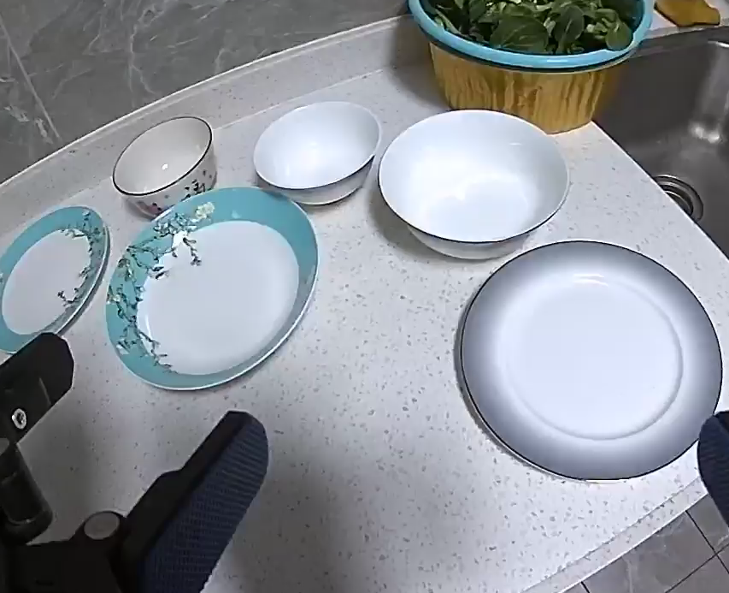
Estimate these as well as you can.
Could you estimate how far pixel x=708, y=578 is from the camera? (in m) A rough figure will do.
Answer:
0.91 m
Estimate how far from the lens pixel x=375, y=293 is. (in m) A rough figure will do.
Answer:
0.45 m
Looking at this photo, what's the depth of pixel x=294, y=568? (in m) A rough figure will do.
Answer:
0.33 m
